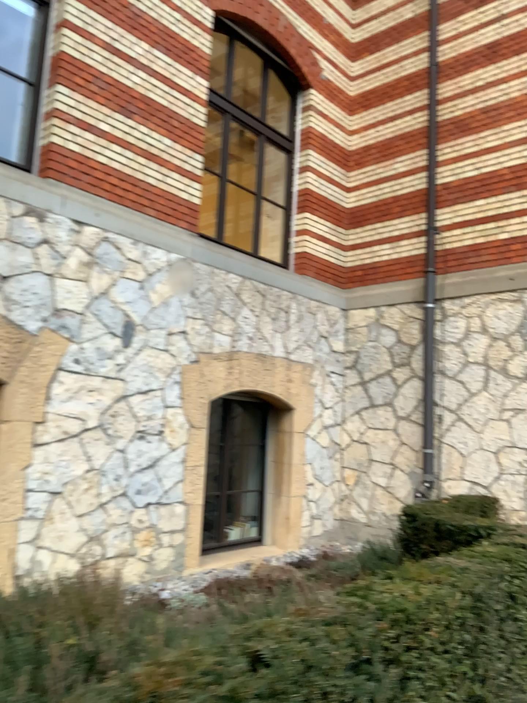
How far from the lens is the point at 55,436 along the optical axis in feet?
14.4

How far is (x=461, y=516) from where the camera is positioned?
155 inches

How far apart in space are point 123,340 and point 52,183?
4.40 feet

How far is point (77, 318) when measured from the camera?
4582 millimetres

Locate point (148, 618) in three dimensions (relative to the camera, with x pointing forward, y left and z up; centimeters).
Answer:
(300, 58, -140)

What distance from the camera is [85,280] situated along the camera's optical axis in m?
4.66

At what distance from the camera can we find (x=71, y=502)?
4.45m

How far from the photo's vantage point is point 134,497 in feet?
16.0

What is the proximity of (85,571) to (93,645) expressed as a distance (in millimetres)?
2134

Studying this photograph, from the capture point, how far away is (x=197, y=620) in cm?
311

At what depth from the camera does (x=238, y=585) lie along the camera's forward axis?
3963mm

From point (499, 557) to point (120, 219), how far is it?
3800mm

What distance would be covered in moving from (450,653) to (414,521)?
189cm

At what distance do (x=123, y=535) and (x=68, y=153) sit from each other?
3.12 meters

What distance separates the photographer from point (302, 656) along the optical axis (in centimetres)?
158

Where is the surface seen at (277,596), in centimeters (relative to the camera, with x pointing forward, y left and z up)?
(335, -8, -144)

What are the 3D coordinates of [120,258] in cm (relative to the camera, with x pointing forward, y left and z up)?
(493, 119, 72)

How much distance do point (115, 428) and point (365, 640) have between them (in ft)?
11.1
